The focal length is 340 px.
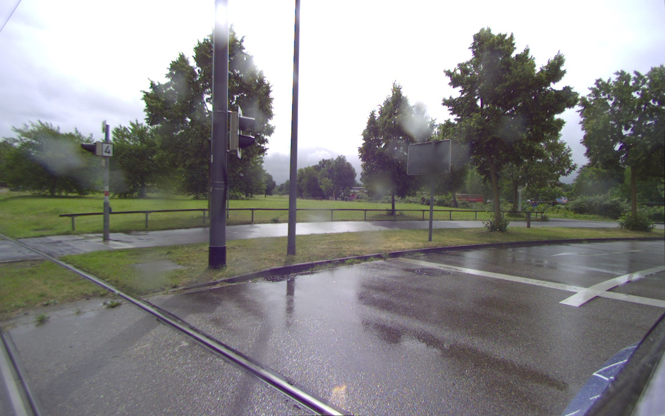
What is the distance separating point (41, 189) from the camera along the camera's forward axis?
127ft

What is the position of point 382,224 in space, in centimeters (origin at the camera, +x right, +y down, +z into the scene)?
(283, 103, 1766)

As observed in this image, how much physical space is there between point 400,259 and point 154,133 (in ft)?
44.1

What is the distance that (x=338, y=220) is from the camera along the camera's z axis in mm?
19080

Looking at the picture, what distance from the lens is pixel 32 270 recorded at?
22.1 ft

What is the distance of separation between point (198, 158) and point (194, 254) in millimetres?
8521

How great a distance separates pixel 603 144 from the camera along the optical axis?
61.8 feet

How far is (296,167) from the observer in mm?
8528

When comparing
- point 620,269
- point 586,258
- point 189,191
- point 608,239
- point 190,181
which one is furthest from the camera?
point 189,191

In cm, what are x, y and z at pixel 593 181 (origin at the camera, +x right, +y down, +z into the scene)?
(1466, -122, 1899)

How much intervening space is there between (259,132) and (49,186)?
115 feet

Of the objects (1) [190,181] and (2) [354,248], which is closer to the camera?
(2) [354,248]

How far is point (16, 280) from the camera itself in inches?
225

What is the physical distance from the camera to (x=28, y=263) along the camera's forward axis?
7.51 meters

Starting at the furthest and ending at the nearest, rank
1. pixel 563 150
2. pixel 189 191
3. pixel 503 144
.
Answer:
pixel 189 191
pixel 563 150
pixel 503 144

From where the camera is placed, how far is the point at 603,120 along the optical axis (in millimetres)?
18865

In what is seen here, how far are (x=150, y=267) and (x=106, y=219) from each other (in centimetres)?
1028

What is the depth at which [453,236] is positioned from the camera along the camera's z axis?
13278 mm

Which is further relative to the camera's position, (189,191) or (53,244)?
(189,191)

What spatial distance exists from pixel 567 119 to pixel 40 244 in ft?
66.0

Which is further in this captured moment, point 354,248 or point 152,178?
point 152,178

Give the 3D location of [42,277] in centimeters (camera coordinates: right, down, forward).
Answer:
(-496, 123, 598)

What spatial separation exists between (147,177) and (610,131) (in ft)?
143
